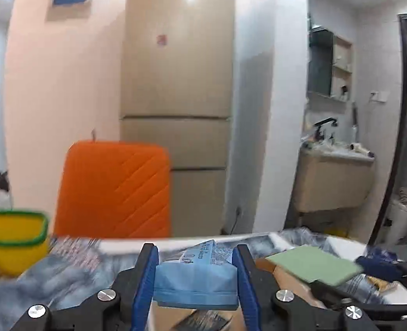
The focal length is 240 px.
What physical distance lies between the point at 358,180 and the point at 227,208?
1.072 meters

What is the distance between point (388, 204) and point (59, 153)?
2663 millimetres

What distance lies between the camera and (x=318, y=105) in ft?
5.950

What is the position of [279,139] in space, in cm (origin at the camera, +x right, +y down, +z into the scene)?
(43.1, -15.1, 131.3)

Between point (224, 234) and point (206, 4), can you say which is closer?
point (206, 4)

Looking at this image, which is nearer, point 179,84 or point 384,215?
point 179,84

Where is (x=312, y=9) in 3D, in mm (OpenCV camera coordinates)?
(946, -1380, 1594)

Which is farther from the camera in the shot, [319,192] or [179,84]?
[319,192]

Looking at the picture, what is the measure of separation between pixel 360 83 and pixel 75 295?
248.5 cm

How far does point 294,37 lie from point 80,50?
1311mm

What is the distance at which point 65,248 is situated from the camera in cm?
37.0

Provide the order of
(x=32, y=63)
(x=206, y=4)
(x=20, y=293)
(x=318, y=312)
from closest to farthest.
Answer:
(x=318, y=312) < (x=20, y=293) < (x=206, y=4) < (x=32, y=63)

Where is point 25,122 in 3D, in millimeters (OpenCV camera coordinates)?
(-1207, -325, 1288)

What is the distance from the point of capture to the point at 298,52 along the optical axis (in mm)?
1208

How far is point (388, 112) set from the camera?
1539 millimetres

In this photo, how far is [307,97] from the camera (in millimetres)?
1772

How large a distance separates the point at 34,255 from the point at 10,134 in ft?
4.895

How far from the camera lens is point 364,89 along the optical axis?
1776 mm

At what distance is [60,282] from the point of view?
0.935ft

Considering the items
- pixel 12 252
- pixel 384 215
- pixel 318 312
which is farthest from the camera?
pixel 384 215

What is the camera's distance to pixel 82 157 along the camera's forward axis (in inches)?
25.83

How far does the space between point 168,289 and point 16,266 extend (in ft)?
1.177

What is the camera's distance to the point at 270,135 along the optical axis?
50.90 inches
